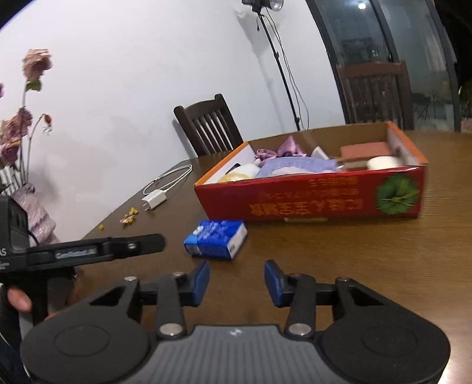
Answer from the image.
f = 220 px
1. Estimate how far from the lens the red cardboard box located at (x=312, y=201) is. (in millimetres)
264 mm
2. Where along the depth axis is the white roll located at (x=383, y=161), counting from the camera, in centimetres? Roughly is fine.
28 cm
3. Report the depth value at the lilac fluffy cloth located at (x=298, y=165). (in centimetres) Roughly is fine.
35 cm
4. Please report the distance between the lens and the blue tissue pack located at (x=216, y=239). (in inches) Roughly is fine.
11 in
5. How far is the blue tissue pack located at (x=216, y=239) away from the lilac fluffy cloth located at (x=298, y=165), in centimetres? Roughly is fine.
19 cm
